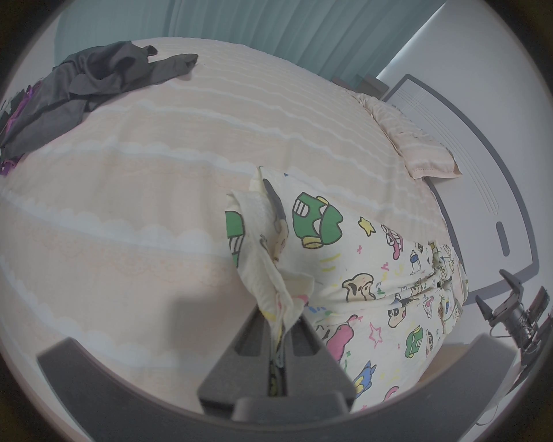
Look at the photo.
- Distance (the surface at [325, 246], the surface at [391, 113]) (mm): 1000
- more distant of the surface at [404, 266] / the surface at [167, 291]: surface at [404, 266]
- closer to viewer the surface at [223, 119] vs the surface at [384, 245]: surface at [384, 245]
